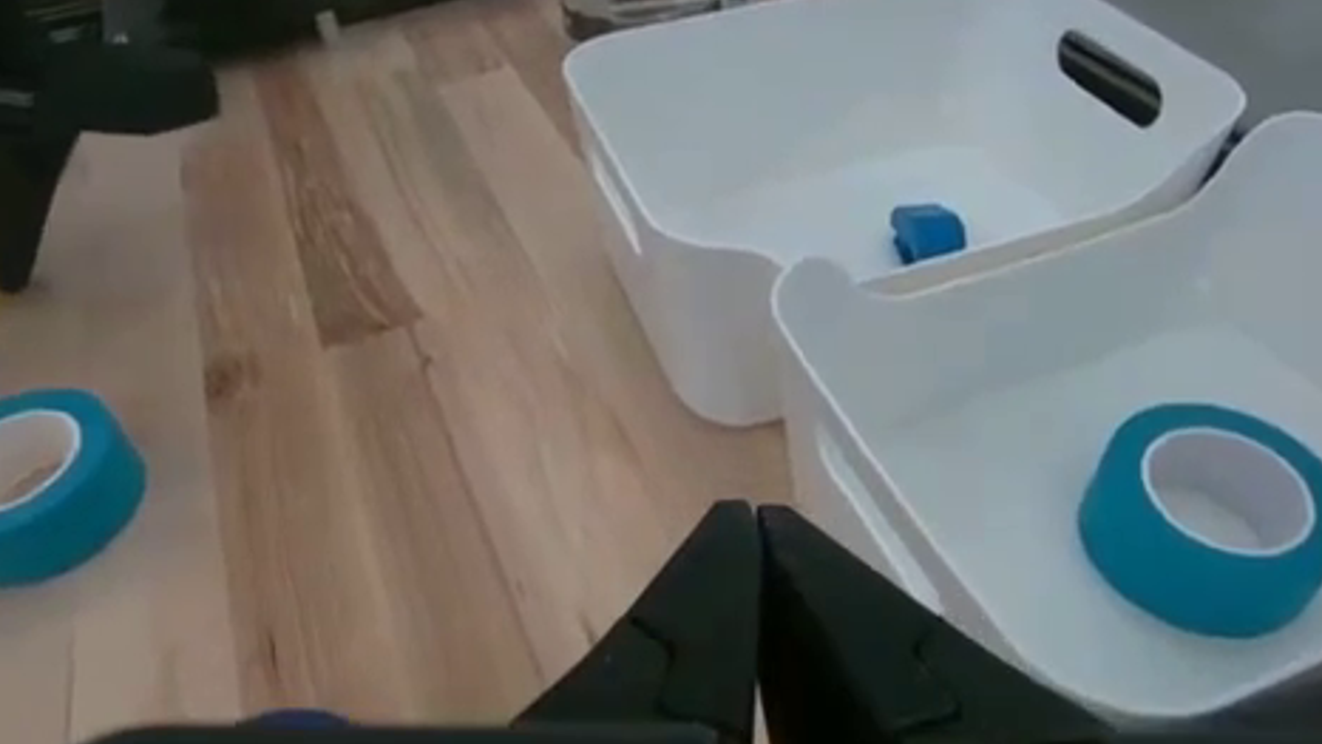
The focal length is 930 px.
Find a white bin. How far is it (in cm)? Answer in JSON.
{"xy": [1238, 305], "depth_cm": 30.9}
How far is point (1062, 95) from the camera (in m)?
0.349
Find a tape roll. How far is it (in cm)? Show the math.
Location: (1218, 506)
Opposite edges: (1166, 621), (1265, 423)
Size in pixels = √((1265 - 1166)² + (621 - 423)²) = 221 px
Physical size ≈ 6.2 cm
Distance = focal length × physical size / size in pixels = 930 × 6.2 / 221 = 26.1 cm
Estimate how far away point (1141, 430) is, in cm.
26.1
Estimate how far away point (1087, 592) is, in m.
0.254
